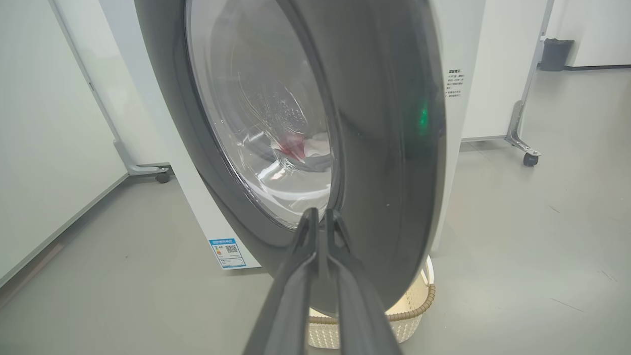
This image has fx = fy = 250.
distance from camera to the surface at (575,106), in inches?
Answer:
Around 56.5 inches.
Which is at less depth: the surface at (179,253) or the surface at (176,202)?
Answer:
The surface at (179,253).
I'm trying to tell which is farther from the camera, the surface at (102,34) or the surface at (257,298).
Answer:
The surface at (102,34).
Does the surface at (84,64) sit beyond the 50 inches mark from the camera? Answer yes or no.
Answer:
No.
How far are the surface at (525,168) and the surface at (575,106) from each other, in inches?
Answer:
Around 39.3 inches.
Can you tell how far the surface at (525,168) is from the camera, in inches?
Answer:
Around 36.6 inches.
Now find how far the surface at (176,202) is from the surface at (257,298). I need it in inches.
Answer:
Around 20.3 inches.
